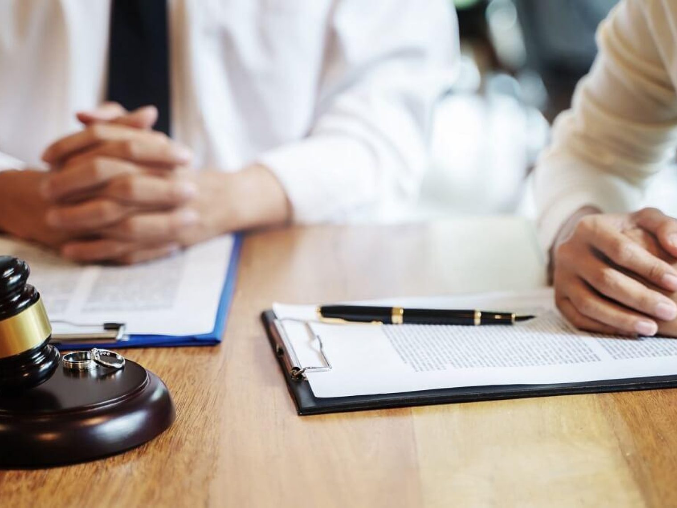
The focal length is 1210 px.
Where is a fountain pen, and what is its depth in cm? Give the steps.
Location: (414, 315)
Endpoints: (317, 311), (532, 317)
Size in the image = sqrt((532 - 317)**2 + (317 - 311)**2) = 215 px
Real size ~ 14.0 cm
Depth = focal length * real size / size in the image = 1210 * 14.0 / 215 = 78.8 cm
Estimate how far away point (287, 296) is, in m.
0.861
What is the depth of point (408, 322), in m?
0.782
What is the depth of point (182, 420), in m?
0.678
